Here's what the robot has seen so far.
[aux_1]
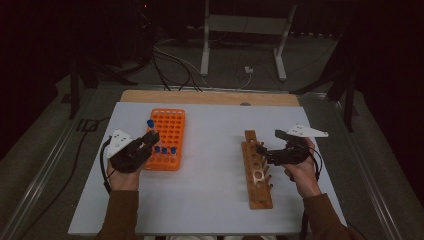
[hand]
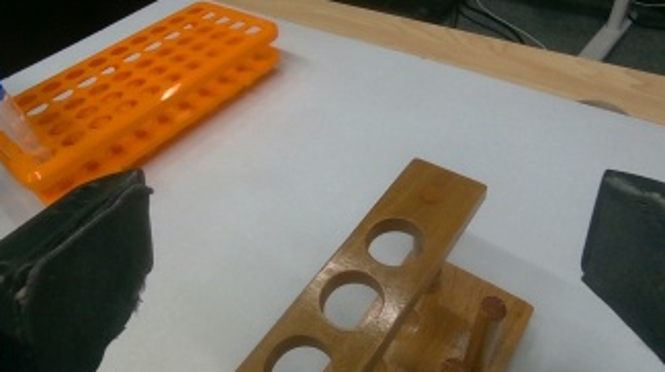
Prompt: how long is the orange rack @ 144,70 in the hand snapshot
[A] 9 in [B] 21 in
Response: A

